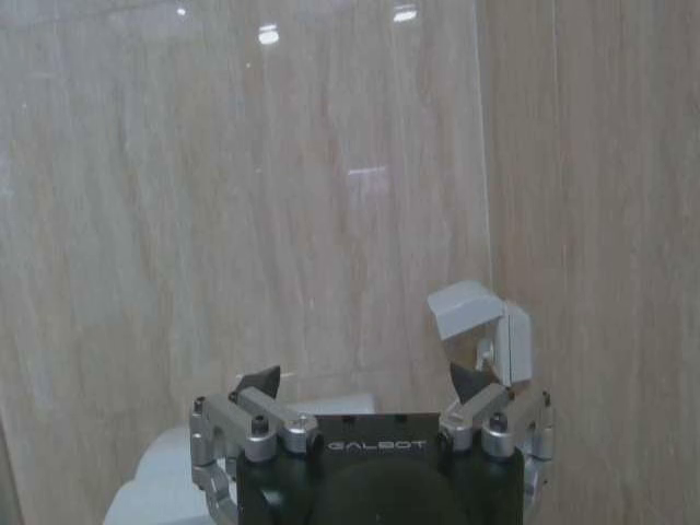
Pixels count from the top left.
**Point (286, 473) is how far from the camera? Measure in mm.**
126 mm

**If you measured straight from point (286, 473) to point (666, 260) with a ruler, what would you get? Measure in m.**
0.374 m

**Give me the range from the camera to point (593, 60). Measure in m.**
0.398 m

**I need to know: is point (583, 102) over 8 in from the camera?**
yes

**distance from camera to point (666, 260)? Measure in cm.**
32.5 cm

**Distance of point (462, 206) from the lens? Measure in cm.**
70.4 cm

